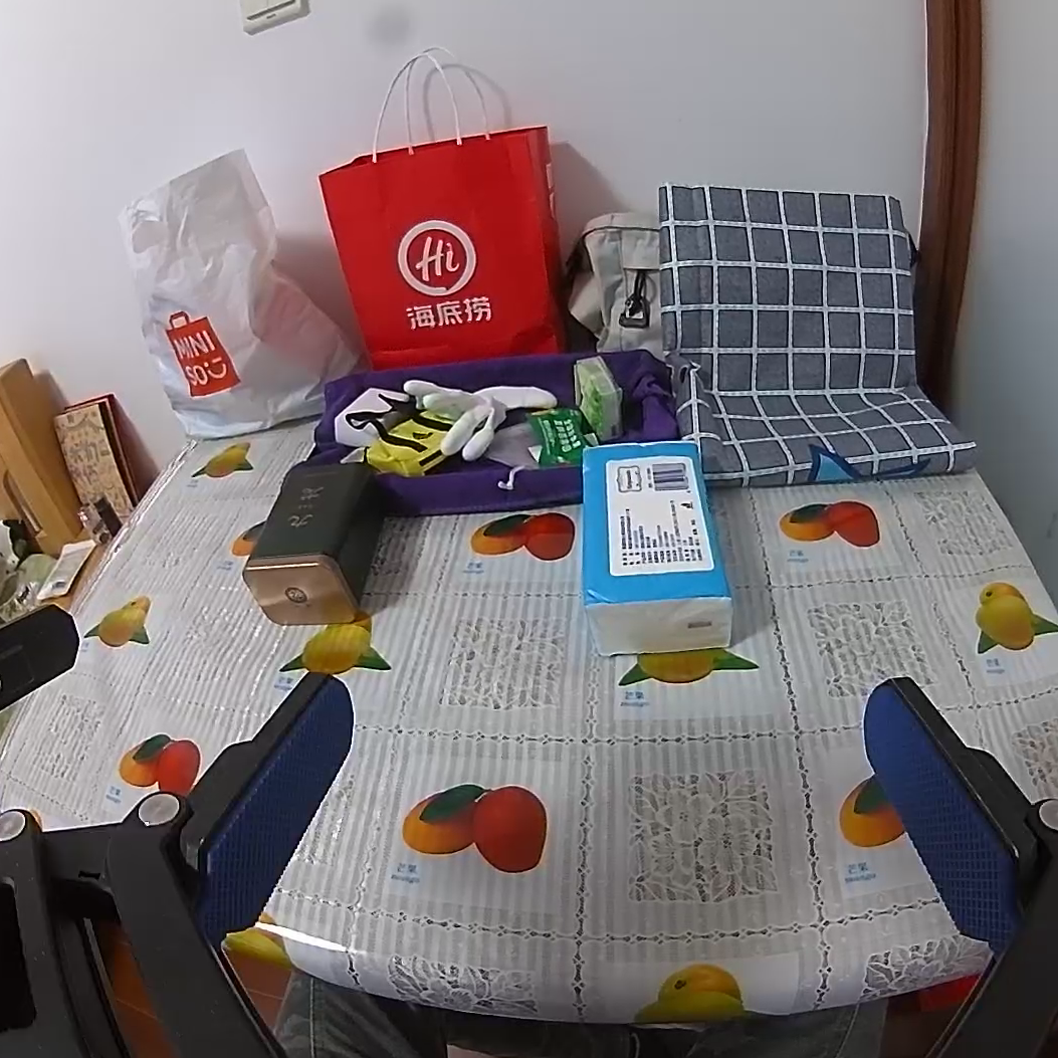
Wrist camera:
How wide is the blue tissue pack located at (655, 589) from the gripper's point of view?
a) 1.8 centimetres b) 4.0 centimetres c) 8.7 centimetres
c)
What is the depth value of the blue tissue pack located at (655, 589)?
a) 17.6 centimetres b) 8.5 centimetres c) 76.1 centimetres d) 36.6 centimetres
d)
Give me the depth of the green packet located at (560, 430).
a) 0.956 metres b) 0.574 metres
b)
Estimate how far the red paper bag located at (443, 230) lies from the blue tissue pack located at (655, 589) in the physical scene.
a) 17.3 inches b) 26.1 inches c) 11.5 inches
a)
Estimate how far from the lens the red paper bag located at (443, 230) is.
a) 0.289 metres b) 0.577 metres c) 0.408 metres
b)
